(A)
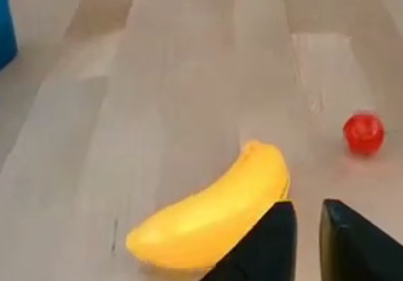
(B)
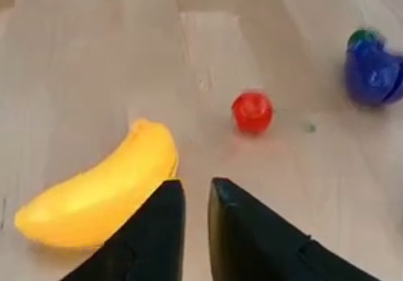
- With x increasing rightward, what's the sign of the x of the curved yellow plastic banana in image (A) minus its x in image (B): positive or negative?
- Positive.
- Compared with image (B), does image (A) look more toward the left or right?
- Left.
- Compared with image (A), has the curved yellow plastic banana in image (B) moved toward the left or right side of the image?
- Left.
